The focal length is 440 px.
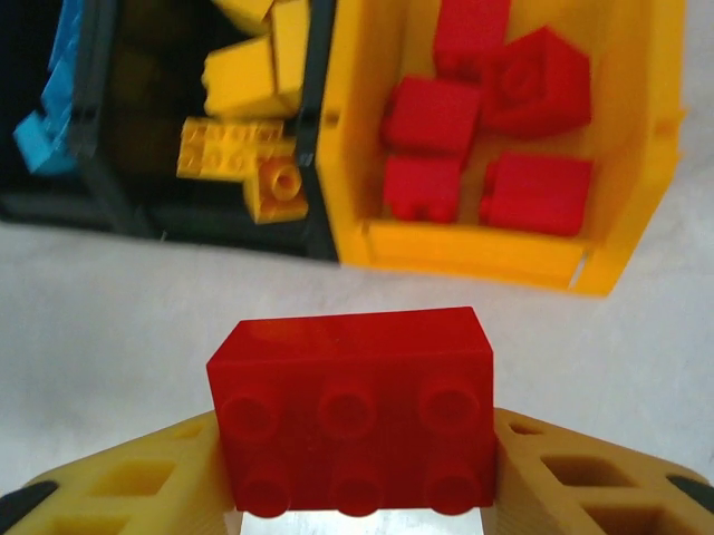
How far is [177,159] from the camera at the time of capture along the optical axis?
25.8 centimetres

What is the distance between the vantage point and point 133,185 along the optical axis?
227 millimetres

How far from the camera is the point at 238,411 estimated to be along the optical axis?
0.242 ft

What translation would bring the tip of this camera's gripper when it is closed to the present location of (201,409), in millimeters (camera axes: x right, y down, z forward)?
(-95, 53, 179)

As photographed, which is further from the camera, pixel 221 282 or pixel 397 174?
pixel 221 282

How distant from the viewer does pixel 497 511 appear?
0.08 metres

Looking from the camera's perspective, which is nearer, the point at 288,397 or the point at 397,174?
the point at 288,397

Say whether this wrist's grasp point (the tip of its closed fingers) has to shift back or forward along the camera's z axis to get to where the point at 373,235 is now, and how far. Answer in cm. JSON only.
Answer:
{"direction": "forward", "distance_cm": 10.6}

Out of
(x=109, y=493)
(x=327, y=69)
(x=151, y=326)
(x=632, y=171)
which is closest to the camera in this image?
(x=109, y=493)

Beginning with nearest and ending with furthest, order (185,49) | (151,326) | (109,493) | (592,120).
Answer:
(109,493), (592,120), (185,49), (151,326)

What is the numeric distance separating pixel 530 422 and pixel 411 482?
0.03 meters

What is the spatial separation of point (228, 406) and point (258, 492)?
17 mm

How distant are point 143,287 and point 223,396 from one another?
24.2 cm

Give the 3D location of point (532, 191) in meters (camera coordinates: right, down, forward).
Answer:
(0.078, -0.034, 0.189)

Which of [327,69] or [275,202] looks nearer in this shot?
[327,69]

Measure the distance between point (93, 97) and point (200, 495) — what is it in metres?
0.21

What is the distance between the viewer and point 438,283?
0.23m

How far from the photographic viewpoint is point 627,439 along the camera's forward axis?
0.21 meters

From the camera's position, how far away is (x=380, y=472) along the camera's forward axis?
76 millimetres

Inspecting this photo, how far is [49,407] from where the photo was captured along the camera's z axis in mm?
307

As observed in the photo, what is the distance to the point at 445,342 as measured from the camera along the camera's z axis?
0.07 metres

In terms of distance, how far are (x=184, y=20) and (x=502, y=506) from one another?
28.0cm

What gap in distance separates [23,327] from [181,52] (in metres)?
0.23

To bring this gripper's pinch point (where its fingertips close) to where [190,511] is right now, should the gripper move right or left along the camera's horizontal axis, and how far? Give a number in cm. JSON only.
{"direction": "left", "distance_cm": 2.4}

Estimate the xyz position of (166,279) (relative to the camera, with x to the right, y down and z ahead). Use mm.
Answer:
(-120, 7, 283)

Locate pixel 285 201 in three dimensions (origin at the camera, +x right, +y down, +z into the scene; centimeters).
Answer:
(-3.1, -3.2, 20.5)

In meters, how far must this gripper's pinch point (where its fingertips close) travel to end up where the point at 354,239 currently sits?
0.12
